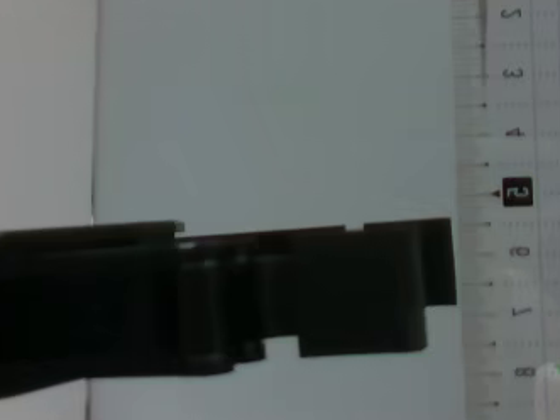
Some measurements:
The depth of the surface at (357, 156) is 60 centimeters.
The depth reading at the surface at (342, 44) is 61 centimeters.
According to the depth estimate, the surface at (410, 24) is 57 centimeters from the camera.
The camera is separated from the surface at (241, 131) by 69 centimeters.
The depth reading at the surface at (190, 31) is 73 centimeters.
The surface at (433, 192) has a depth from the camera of 56 centimeters.
